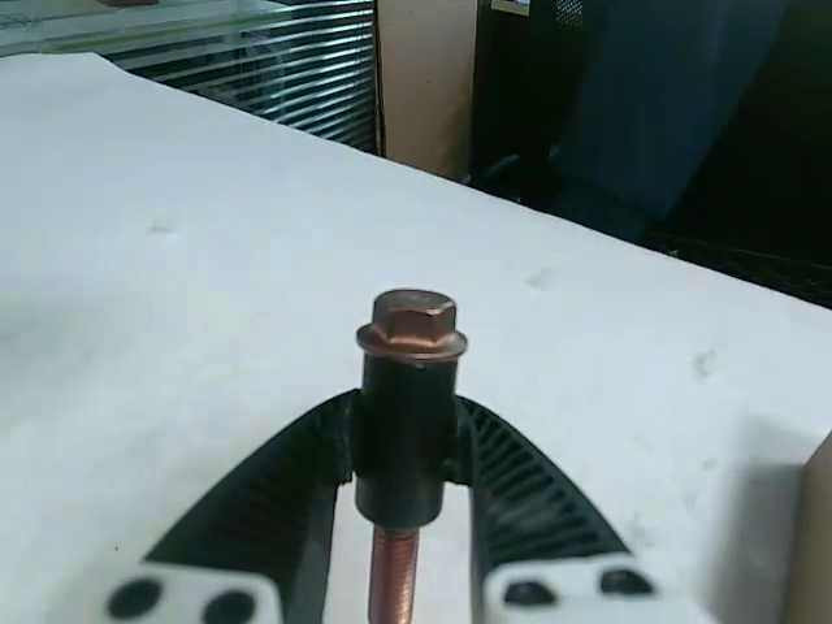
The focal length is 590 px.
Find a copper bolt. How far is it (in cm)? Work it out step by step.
Pixel: (394, 546)
Endpoints: (370, 574), (414, 578)
Size in the image = √((414 - 370)² + (578 - 574)²) = 44 px
Actual size ≈ 1.0 cm
Depth = focal length × actual size / size in the image = 590 × 1.0 / 44 = 13.4 cm
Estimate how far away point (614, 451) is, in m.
0.28
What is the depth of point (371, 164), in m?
0.50
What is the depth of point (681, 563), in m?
0.23
